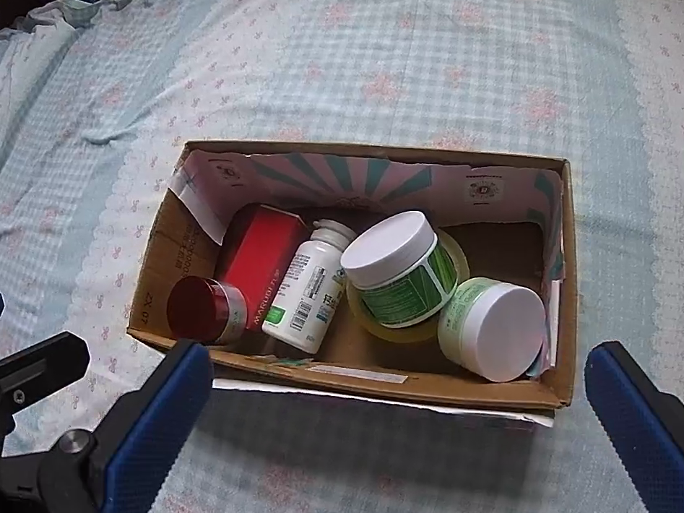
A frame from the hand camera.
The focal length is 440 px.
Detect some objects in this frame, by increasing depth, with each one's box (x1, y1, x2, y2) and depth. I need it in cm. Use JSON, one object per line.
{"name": "green white jar", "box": [438, 277, 547, 382], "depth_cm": 27.5}
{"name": "green white jar", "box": [342, 211, 457, 329], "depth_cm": 28.3}
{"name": "red jar", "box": [166, 276, 247, 346], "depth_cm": 30.1}
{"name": "small white bottle", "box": [261, 220, 357, 356], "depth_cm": 32.9}
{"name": "cardboard box", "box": [128, 141, 578, 424], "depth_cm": 35.8}
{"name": "red box", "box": [215, 204, 308, 330], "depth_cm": 36.0}

